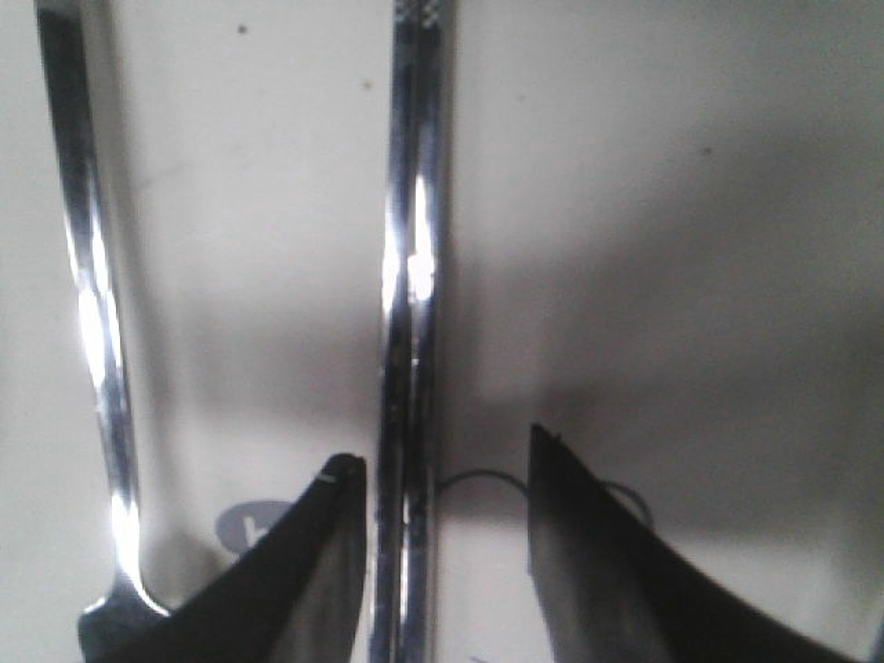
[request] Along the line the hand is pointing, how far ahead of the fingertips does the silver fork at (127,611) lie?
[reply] 7 millimeters
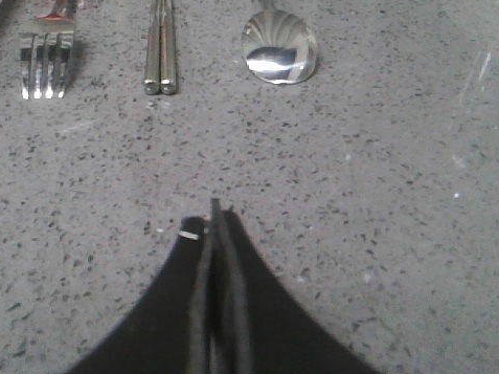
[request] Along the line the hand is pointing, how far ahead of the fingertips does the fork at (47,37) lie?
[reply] 139 millimeters
